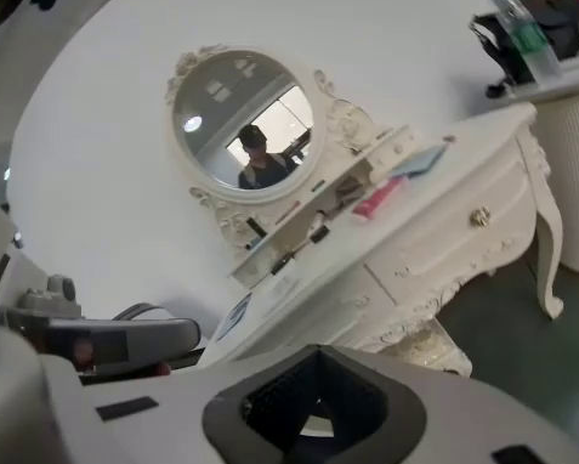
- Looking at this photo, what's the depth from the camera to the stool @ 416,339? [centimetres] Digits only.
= 34.6
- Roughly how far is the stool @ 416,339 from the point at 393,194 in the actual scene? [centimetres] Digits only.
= 37.0
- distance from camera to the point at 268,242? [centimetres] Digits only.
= 56.6
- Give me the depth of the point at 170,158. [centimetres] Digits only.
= 65.8
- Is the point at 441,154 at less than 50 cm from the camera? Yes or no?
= Yes
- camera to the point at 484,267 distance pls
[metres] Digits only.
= 0.229
